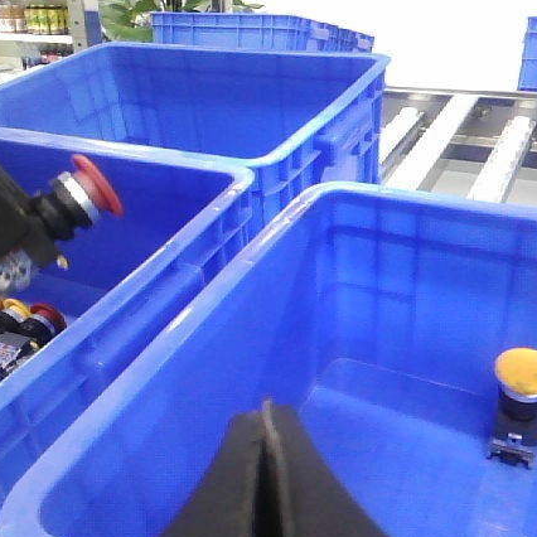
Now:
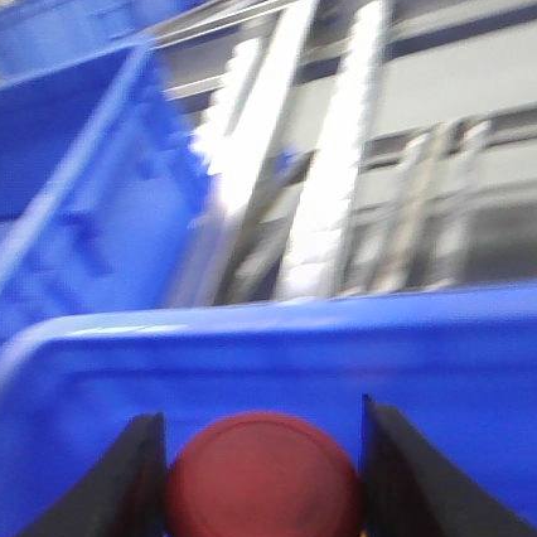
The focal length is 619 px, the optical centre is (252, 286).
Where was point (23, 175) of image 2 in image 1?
[221, 127]
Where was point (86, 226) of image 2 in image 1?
[328, 154]
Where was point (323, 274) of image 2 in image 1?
hidden
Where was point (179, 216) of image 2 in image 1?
hidden
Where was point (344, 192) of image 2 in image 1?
hidden
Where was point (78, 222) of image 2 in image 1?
[324, 149]
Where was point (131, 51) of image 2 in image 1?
[376, 61]
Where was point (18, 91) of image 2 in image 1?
[263, 60]
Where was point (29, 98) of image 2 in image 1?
[268, 69]
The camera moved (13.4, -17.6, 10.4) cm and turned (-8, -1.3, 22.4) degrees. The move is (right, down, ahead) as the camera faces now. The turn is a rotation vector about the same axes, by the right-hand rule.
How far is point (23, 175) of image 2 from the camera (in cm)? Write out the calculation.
Match in image 1: (221, 127)
Lens distortion: small
Without the rotation = (221, 127) rotated by (8, 1.3, -22.4) degrees = (156, 56)
Parallax in x = 156 − 23 = 133 px
Pixels from centre = 156 − 252 = -96 px
Depth = (focal length × move right − pixels from centre × move ahead) ÷ parallax = (619 × 13.4 − (-96) × 10.4) ÷ 133 = (8294.6 − (-998.4)) ÷ 133 = 9293 ÷ 133 = 69.9 cm
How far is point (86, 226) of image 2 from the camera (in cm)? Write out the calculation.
Match in image 1: (328, 154)
Lens distortion: small
Without the rotation = (328, 154) rotated by (8, 1.3, -22.4) degrees = (270, 39)
Parallax in y = 39 − 226 = -187 px
Pixels from centre = 39 − 286 = -247 px
Depth = (focal length × move down − pixels from centre × move ahead) ÷ parallax = (619 × (-17.6) − (-247) × 10.4) ÷ (-187) = (-10894.4 − (-2568.8)) ÷ (-187) = -8325.6 ÷ (-187) = 44.5 cm
